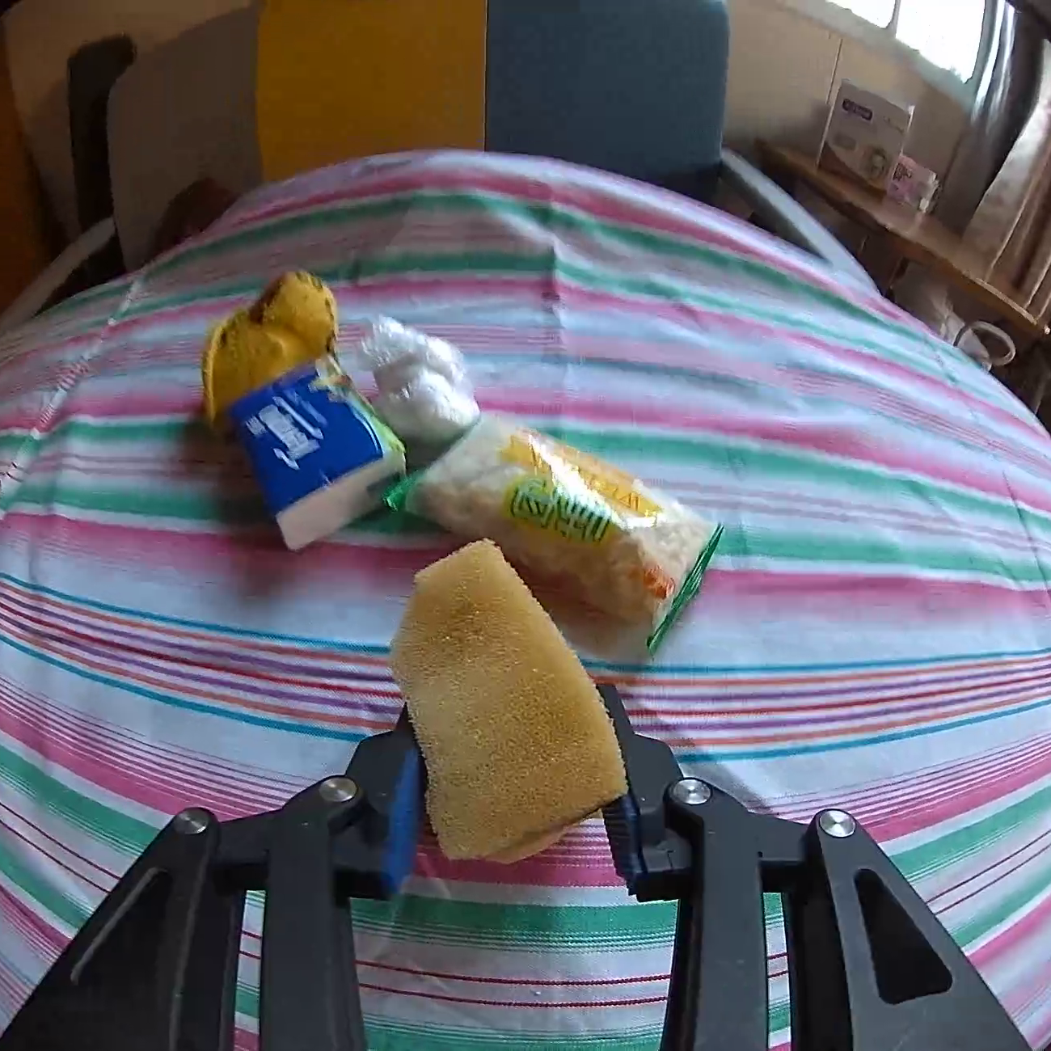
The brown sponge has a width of 3.7 cm.
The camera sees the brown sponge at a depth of 9.3 cm.
